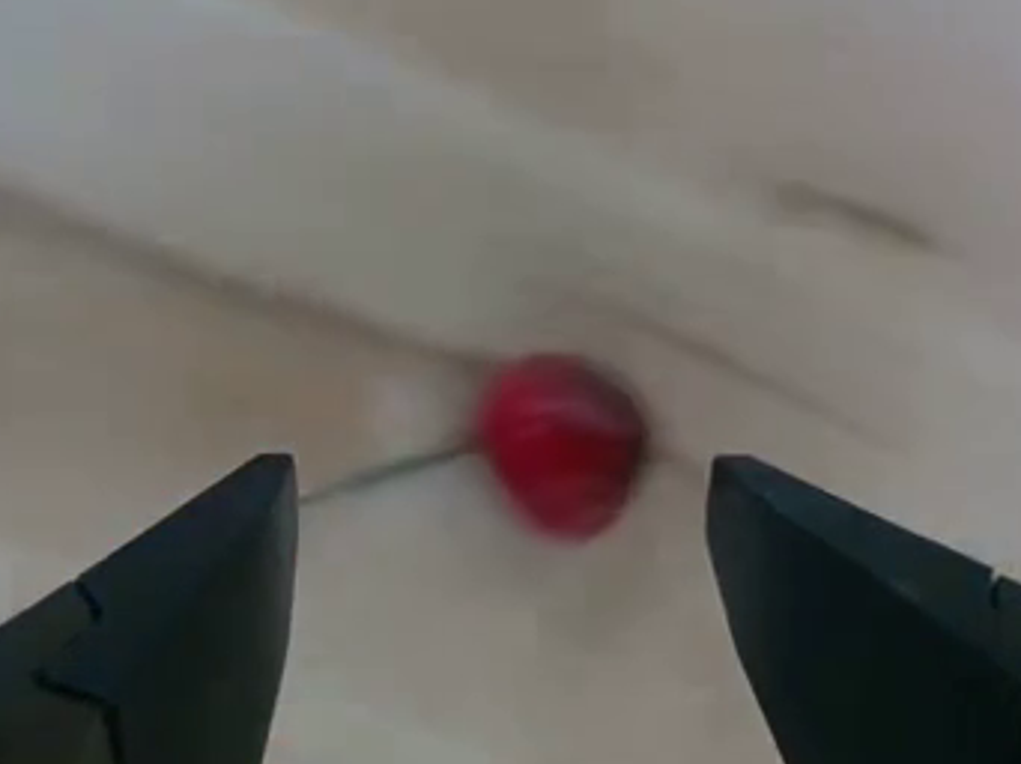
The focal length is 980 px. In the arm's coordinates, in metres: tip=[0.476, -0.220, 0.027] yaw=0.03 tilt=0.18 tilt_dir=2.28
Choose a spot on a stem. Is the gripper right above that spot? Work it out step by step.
Stem: pixel (392, 473)
Going straight down, the gripper lands at: (534, 452)
Offset right in the picture: about -0.020 m
Offset up in the picture: about -0.009 m
Picture right, in the arm's axes = (cos(yaw), sin(yaw)) = (cos(0.03), sin(0.03)) = (1.000, 0.030)
Picture up, in the arm's axes = (-sin(yaw), cos(yaw)) = (-0.030, 1.000)
Move = offset right * picture right + offset up * picture up = -0.020 * (1.000, 0.030) + (-0.009) * (-0.030, 1.000) = (-0.020, -0.010) m
Target = tip + move = (0.476, -0.220) + (-0.020, -0.010) = (0.456, -0.230) m
Distance to move = sqrt((-0.020)^2 + (-0.010)^2) = 0.022 m
Lined up (within 0.02 m)? 0.022 >= 0.02, so no
